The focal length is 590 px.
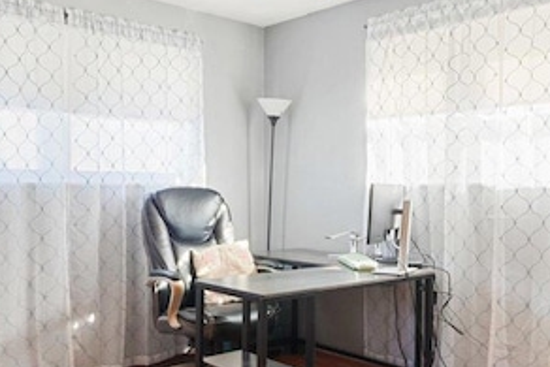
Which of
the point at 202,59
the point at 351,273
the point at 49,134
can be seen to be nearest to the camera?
the point at 351,273

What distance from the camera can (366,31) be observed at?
148 inches

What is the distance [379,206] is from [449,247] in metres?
0.54

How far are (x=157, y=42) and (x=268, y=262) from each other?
161cm

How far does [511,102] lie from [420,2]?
889 mm

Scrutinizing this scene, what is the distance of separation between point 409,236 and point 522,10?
130cm

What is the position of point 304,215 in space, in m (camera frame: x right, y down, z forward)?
(0.22, 0.23, 4.20)

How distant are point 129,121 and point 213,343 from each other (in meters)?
1.55

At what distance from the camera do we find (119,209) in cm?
370

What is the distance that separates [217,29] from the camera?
14.1ft

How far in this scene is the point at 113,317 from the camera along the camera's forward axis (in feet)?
11.8

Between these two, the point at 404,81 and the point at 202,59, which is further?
the point at 202,59

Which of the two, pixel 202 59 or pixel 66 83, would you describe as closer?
pixel 66 83

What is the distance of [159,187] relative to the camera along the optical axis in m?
3.89

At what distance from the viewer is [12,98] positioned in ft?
11.0

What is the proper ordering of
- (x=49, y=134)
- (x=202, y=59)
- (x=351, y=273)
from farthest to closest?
(x=202, y=59) → (x=49, y=134) → (x=351, y=273)

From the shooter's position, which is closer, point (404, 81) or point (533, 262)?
point (533, 262)

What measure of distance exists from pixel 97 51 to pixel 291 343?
2.30 metres

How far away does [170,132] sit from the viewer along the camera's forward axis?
3.96m

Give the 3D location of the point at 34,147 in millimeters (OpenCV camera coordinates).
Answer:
(-1342, -197, 3407)

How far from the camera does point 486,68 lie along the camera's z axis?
3088 mm

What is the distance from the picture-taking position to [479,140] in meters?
3.09

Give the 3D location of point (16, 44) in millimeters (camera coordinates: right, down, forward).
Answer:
(-1422, -766, 3370)
